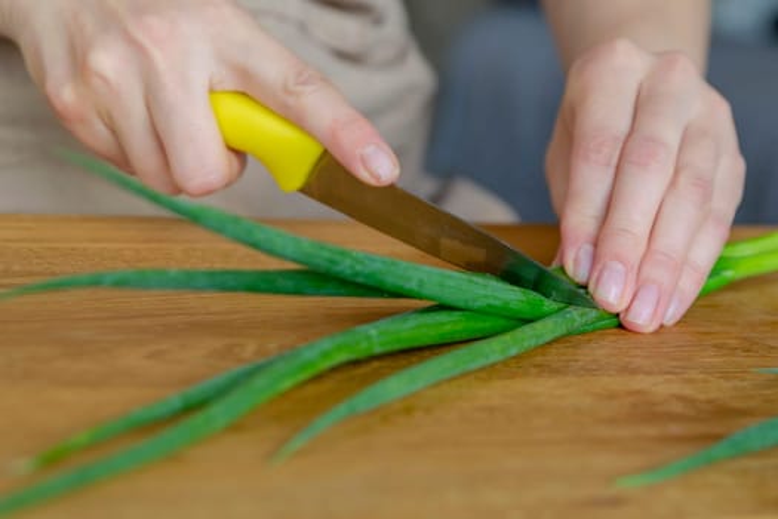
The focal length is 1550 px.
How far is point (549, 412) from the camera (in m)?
0.49
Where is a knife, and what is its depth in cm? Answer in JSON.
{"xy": [377, 202], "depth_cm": 55.5}
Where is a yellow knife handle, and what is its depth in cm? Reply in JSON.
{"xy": [267, 138], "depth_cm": 54.8}
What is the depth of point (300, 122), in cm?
54.6
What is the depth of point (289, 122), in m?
0.55
